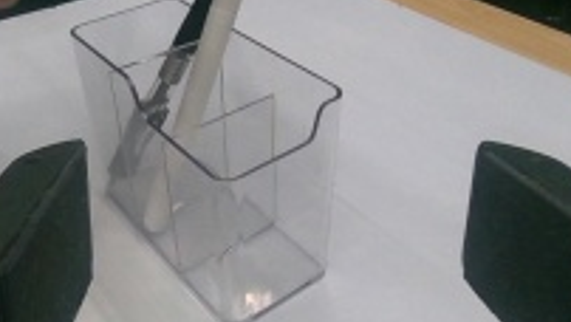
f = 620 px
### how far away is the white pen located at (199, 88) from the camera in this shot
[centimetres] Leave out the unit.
29.2

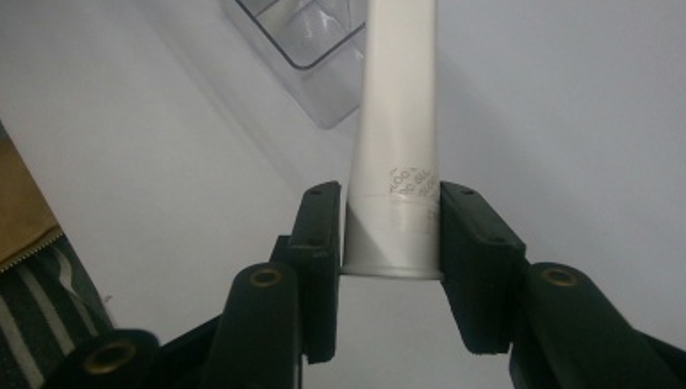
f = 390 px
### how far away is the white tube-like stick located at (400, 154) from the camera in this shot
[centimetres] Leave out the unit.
7.8

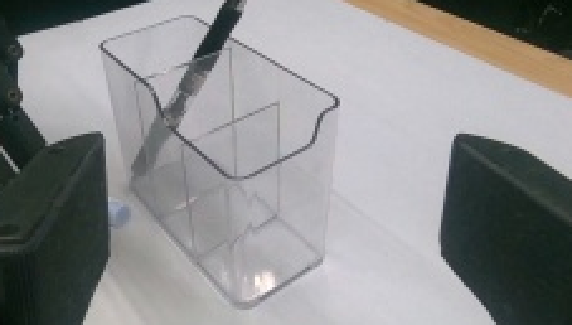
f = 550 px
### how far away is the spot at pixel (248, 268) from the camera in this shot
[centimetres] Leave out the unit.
26.2

